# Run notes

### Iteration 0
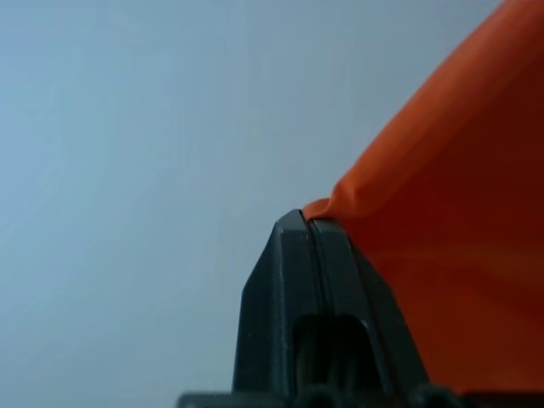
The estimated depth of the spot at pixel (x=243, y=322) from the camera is 0.06 m.
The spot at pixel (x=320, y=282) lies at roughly 0.07 m from the camera.

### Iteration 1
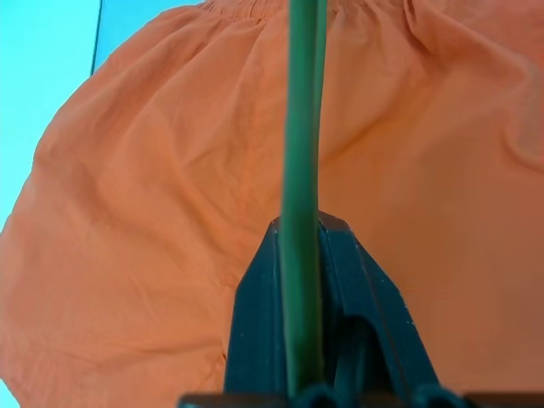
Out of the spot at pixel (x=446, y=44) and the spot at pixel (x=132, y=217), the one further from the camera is the spot at pixel (x=132, y=217).
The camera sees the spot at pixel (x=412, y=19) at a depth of 0.21 m.

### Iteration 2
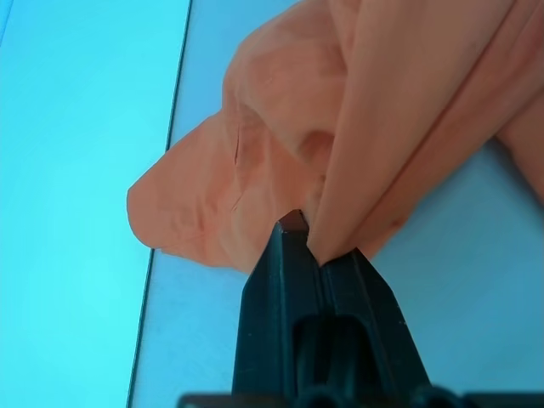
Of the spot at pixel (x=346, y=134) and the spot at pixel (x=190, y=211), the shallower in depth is the spot at pixel (x=346, y=134).
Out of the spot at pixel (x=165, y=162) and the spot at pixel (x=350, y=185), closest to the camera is the spot at pixel (x=350, y=185).
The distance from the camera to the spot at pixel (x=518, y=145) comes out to 0.13 m.

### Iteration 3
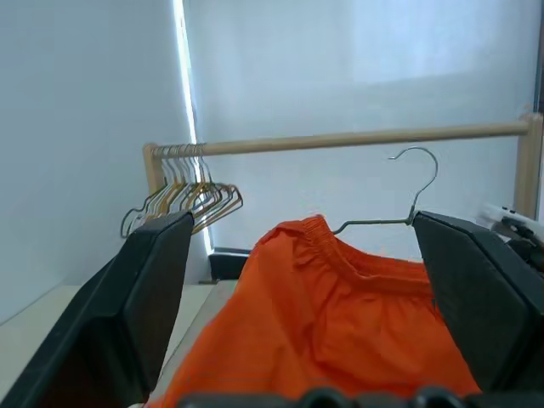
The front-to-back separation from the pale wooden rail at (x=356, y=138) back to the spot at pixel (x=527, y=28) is 0.25 m.
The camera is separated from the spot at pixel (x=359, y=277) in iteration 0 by 0.07 m.
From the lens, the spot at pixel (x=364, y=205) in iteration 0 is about 0.09 m away.
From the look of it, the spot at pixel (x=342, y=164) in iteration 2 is 0.07 m from the camera.
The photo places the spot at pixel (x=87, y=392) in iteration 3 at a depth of 0.06 m.
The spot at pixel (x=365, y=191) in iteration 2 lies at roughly 0.07 m from the camera.
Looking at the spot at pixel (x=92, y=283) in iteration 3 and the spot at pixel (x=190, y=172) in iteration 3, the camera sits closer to the spot at pixel (x=92, y=283) in iteration 3.
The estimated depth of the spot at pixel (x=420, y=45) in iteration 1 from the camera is 0.20 m.
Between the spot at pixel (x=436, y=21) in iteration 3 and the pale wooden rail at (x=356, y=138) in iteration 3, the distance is 0.62 m.
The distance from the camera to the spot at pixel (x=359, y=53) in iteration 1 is 0.21 m.
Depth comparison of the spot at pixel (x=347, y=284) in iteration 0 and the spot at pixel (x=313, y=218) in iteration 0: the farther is the spot at pixel (x=313, y=218) in iteration 0.
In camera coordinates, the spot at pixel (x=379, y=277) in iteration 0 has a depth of 0.07 m.
